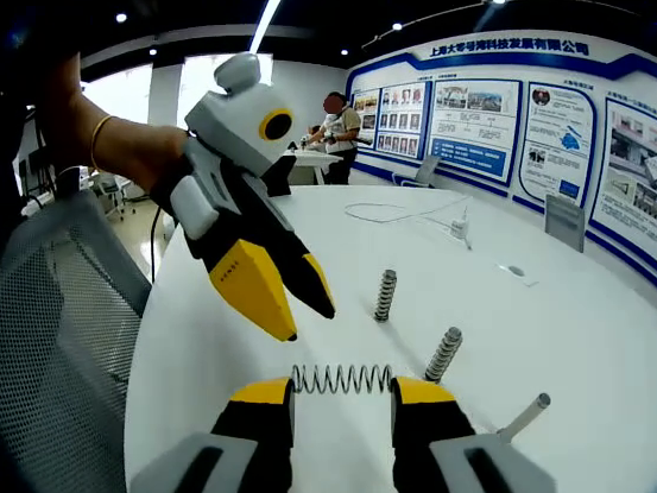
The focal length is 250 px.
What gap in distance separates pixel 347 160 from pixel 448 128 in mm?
1214

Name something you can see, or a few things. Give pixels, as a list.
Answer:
- held spring (340, 379)

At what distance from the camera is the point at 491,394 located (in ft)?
0.52

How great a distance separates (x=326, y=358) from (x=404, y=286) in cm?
16.3

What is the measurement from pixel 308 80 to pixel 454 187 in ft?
11.34

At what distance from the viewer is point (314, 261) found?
7.05 inches

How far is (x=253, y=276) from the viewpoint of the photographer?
4.38 inches

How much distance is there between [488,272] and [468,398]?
285mm

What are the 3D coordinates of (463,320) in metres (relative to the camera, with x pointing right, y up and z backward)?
(0.162, -0.087, -0.259)

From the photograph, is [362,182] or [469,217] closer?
[469,217]

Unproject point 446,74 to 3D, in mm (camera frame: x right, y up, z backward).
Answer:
(1307, 2033, -2157)

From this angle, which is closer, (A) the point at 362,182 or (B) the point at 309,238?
(B) the point at 309,238

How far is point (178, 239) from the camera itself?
412 mm

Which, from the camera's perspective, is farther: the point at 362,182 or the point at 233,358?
the point at 362,182

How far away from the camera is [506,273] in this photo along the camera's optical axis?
0.38m

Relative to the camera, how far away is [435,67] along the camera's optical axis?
2.26m

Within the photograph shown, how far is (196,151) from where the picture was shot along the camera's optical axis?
128 mm

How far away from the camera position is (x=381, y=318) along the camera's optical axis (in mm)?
255
